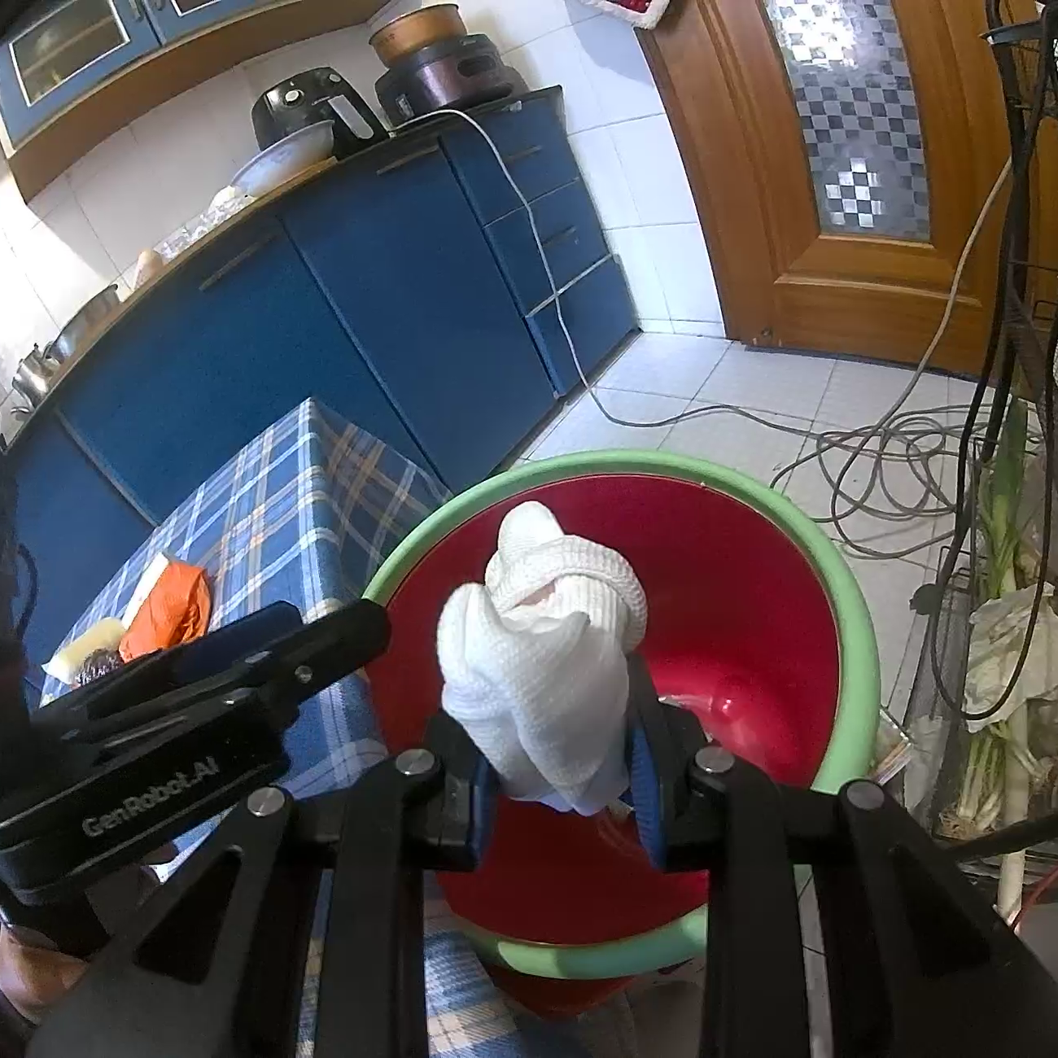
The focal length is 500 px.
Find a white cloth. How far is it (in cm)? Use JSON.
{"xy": [533, 648], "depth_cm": 8.3}
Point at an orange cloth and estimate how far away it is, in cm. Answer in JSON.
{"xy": [176, 611], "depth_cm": 26.0}
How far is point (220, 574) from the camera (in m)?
0.296
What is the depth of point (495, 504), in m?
0.278
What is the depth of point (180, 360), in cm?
55.8
